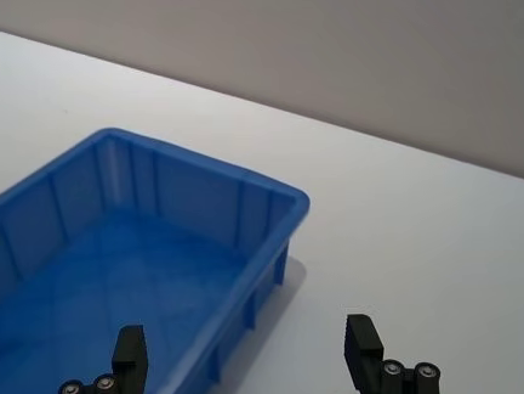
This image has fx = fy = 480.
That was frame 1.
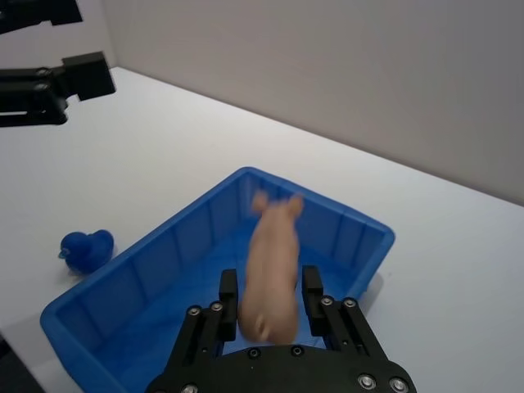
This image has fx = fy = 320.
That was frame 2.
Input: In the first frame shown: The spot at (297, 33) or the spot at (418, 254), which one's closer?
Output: spot at (418, 254)
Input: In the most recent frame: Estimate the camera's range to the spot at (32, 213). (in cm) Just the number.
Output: 40.6
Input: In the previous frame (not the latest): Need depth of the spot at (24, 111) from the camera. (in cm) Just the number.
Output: 52.7
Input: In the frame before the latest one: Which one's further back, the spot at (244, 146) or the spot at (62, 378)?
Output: spot at (244, 146)
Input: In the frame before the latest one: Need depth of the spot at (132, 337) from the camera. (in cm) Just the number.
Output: 16.1
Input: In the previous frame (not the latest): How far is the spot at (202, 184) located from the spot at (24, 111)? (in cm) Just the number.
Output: 29.6
